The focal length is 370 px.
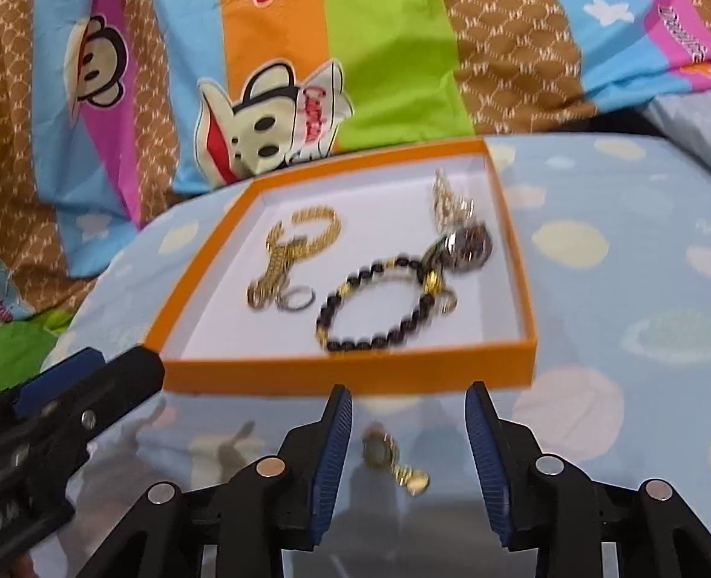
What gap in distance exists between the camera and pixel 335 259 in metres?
0.252

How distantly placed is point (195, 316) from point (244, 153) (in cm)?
26.8

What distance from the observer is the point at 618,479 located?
0.099 metres

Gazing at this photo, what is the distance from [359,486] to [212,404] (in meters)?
0.098

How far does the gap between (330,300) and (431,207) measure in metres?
0.109

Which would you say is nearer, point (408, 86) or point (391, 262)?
point (391, 262)

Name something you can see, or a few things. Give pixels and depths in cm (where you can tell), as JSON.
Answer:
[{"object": "orange tray", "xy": [344, 365], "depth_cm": 14.8}, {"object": "silver ring", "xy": [297, 298]}, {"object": "gold earring", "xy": [390, 459], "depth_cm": 13.7}, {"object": "watch", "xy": [466, 247], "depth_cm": 20.2}, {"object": "gold bracelet", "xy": [290, 259]}, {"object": "black bead bracelet", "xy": [380, 308]}]

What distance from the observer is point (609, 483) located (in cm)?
10.0

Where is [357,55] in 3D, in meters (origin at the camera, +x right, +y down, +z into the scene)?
(-0.007, -0.270, 0.373)

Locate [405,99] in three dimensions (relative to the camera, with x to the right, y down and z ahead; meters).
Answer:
(0.049, -0.210, 0.374)

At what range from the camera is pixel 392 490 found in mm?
129

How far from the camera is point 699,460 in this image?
86 millimetres

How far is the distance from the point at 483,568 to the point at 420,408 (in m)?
0.073

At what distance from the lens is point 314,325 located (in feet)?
0.693

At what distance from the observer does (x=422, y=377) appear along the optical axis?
14.6 centimetres

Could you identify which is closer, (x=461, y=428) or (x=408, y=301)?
(x=461, y=428)

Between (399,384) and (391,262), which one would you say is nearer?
(399,384)

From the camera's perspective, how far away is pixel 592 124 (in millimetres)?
321
